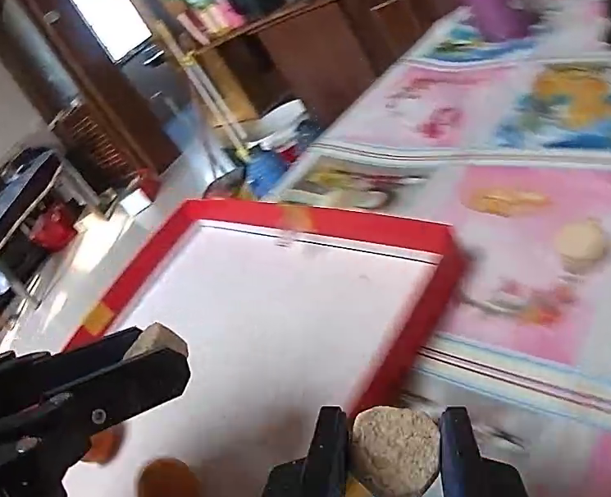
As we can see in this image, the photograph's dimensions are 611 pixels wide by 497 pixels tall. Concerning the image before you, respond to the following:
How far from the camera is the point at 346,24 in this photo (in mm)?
1414

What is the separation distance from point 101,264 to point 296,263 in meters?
3.031

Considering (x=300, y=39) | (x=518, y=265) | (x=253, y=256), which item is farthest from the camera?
(x=300, y=39)

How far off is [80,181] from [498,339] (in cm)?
385.7

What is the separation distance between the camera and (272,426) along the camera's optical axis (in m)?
0.240

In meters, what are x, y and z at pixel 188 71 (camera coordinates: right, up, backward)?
(-0.536, 0.779, -2.104)

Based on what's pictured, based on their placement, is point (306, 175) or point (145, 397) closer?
point (145, 397)

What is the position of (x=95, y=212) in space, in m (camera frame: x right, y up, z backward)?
(-1.651, 0.300, -3.714)

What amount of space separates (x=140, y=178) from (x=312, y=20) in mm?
2332

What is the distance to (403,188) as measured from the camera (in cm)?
34.7

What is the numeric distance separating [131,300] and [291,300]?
0.539ft

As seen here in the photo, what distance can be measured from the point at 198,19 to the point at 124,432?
193.4cm

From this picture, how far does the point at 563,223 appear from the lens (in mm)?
239

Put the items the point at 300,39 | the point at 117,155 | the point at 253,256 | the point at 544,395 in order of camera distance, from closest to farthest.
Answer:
the point at 544,395 → the point at 253,256 → the point at 300,39 → the point at 117,155

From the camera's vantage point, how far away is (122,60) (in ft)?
14.977

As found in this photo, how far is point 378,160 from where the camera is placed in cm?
39.2

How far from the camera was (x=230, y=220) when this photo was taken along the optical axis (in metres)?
0.399

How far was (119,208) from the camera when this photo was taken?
3761mm

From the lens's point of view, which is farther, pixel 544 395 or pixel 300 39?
pixel 300 39

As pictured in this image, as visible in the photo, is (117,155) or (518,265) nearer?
(518,265)

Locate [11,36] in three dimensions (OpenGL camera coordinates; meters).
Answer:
(-2.872, 2.019, -3.913)

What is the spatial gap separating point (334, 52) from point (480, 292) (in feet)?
4.769

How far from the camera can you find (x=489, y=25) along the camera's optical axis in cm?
45.6
